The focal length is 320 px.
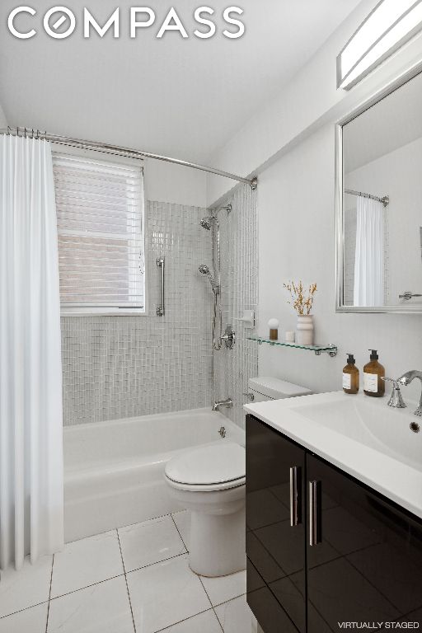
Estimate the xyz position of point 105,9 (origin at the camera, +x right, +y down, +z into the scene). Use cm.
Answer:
(-44, -127, 133)

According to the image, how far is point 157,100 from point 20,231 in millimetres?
1067

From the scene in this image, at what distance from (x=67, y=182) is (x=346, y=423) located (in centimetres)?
234

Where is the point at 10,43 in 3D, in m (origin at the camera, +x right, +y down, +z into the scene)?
(-0.89, -1.22, 1.43)

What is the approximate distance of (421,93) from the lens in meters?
1.02

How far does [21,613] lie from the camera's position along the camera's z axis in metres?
1.29

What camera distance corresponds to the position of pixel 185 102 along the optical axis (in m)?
1.86

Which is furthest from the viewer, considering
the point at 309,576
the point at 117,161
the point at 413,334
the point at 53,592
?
the point at 117,161

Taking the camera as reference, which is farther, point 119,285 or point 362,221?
point 119,285

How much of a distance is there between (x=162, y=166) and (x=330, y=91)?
153 cm

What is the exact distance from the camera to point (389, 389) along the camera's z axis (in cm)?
118

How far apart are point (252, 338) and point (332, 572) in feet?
3.74

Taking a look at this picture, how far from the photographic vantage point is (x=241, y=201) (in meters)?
2.23

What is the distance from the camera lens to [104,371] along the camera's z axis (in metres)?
2.40

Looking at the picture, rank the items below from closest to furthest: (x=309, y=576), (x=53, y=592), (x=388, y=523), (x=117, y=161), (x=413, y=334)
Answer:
(x=388, y=523) → (x=309, y=576) → (x=413, y=334) → (x=53, y=592) → (x=117, y=161)

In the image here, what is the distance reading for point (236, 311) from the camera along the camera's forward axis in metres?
2.34

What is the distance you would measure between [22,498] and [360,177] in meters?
2.08

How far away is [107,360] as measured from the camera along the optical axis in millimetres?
2402

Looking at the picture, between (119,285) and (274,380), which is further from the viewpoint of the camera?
(119,285)

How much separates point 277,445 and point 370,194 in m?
0.97

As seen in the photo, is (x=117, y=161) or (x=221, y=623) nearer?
(x=221, y=623)

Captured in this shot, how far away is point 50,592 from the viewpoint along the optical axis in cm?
139

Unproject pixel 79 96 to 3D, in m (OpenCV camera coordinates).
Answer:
(-0.73, -1.23, 1.79)
